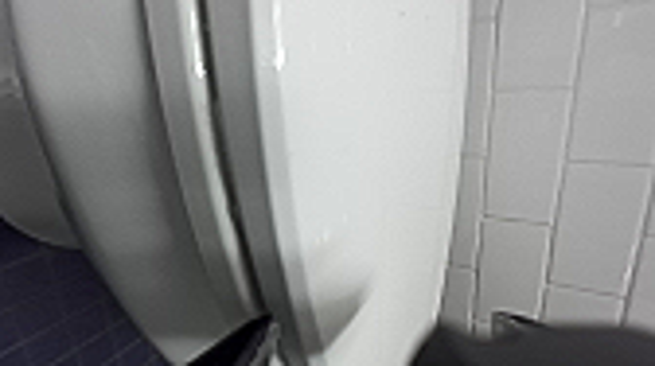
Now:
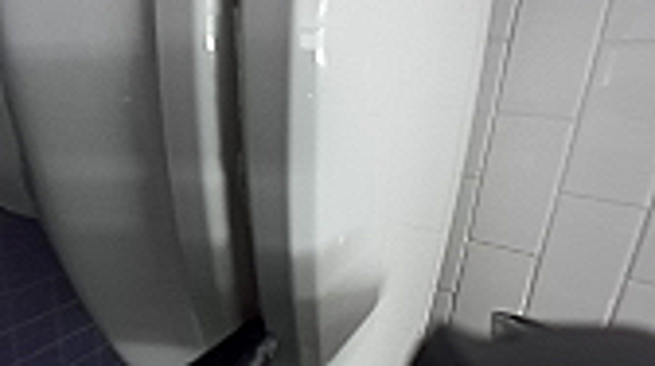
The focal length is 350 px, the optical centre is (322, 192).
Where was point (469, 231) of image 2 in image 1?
[483, 208]
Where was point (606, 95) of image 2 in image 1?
[600, 60]
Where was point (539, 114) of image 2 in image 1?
[536, 88]
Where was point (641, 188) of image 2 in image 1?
[647, 148]
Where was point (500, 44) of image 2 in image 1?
[488, 24]
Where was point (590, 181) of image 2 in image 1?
[595, 146]
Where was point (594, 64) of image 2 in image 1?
[585, 30]
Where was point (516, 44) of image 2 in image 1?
[504, 22]
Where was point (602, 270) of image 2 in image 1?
[617, 232]
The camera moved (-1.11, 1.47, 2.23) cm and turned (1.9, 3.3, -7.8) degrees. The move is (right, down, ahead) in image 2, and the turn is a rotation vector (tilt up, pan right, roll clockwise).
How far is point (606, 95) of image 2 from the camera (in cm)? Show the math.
Same point in image 1: (600, 60)
Lens distortion: small
Corrected for the turn = (600, 60) rotated by (-1.9, -3.3, 7.8) degrees = (580, 114)
Disparity in x = 580 − 606 = -26 px
Pixels from centre = 580 − 322 = 258 px
Depth = (focal length × move right − pixels from centre × move ahead) ÷ disparity = (350 × (-1.11) − 258 × 2.23) ÷ (-26) = (-388.5 − 575.34) ÷ (-26) = -963.84 ÷ (-26) = 37.1 cm
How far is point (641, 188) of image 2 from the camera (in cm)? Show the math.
Same point in image 1: (647, 148)
Lens distortion: small
Corrected for the turn = (647, 148) rotated by (-1.9, -3.3, 7.8) degrees = (613, 202)
Disparity in x = 613 − 641 = -28 px
Pixels from centre = 613 − 322 = 291 px
Depth = (focal length × move right − pixels from centre × move ahead) ÷ disparity = (350 × (-1.11) − 291 × 2.23) ÷ (-28) = (-388.5 − 648.93) ÷ (-28) = -1037.43 ÷ (-28) = 37.1 cm
